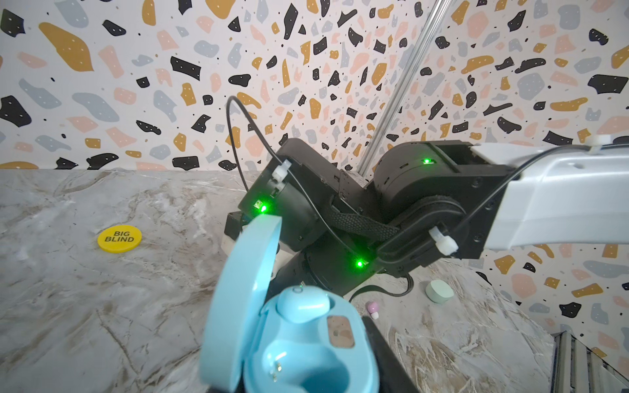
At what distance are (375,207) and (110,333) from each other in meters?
0.31

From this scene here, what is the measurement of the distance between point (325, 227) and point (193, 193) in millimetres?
398

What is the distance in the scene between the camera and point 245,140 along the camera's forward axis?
59.0cm

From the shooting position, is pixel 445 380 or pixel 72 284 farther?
pixel 445 380

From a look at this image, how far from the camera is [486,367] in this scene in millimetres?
385

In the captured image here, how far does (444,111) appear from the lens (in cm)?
71.6

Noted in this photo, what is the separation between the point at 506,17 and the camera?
0.58m

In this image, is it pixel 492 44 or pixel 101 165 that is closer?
pixel 101 165

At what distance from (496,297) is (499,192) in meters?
0.62

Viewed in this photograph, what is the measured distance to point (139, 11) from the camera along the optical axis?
35.0 cm

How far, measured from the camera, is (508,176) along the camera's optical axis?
0.12m

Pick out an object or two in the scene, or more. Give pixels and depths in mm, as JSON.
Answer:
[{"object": "pale green case", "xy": [439, 290], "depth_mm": 461}, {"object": "light blue charging case", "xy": [307, 354], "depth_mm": 61}]

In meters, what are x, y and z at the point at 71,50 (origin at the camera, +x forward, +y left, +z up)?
(0.336, 0.366, 0.226)

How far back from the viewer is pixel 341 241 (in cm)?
16.6

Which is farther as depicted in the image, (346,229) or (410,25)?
(410,25)

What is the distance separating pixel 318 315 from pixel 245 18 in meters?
0.54

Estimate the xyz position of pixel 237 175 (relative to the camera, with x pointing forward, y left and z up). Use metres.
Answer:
(0.573, 0.191, 0.079)

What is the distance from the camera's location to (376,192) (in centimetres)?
18.0
